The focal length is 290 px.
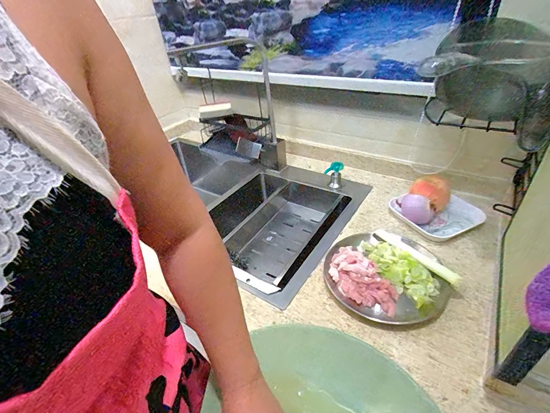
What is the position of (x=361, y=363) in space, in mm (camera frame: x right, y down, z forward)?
(118, 213, 391)

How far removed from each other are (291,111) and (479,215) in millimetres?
566

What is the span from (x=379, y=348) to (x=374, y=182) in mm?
449

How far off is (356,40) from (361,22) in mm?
35

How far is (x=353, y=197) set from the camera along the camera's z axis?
0.705 meters

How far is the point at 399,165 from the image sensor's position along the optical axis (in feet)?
2.406

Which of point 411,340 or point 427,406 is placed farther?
point 411,340

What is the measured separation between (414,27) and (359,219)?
388 millimetres

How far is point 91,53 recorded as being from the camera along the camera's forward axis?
0.647ft

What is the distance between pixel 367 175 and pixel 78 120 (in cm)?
71.5

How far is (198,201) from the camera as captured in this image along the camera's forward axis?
0.326 m

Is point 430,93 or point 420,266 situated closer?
point 420,266

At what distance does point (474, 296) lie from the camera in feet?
1.498

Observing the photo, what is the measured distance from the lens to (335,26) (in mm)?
661

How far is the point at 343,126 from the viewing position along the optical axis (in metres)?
0.819

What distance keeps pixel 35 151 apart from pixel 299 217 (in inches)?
25.34

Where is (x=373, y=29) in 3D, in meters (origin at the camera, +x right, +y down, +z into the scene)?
(0.204, -0.368, 0.599)

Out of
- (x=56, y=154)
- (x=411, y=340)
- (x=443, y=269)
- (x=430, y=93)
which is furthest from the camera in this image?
(x=430, y=93)

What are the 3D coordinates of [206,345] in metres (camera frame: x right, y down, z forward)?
(-0.082, 0.164, 0.342)

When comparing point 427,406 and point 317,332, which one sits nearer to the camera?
point 427,406

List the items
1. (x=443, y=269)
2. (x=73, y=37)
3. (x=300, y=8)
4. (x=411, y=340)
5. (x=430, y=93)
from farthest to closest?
(x=300, y=8) → (x=430, y=93) → (x=443, y=269) → (x=411, y=340) → (x=73, y=37)

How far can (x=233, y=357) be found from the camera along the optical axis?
337 mm

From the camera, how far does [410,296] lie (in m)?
0.461
